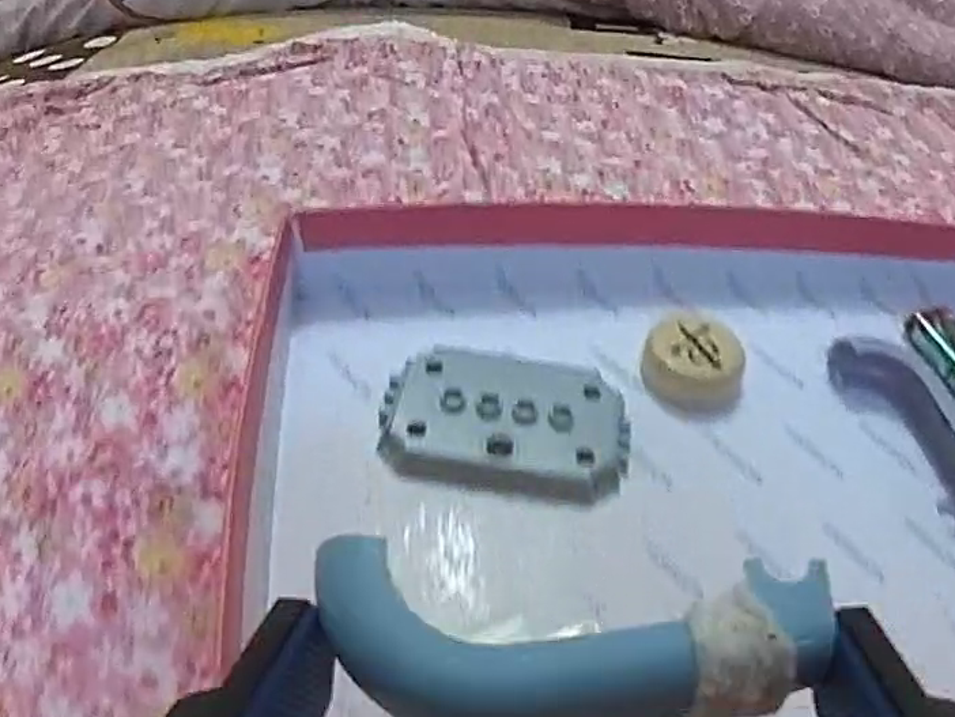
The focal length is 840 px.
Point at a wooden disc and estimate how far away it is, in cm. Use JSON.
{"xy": [694, 361], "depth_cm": 24.4}
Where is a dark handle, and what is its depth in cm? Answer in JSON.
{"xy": [923, 422], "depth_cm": 24.9}
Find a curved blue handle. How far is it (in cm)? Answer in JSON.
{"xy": [521, 667], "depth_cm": 10.2}
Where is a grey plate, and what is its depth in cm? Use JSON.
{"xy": [508, 429], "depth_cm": 22.5}
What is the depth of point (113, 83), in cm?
44.1
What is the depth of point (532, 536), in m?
0.210
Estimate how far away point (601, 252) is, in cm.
27.1
